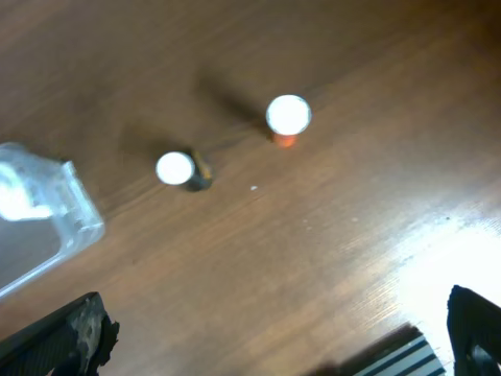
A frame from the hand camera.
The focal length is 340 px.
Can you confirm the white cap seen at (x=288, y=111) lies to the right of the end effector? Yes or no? yes
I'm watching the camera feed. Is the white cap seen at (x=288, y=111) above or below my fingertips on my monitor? above
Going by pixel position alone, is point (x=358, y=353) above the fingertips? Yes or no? no
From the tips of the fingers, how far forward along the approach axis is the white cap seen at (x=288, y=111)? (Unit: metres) about 0.224 m
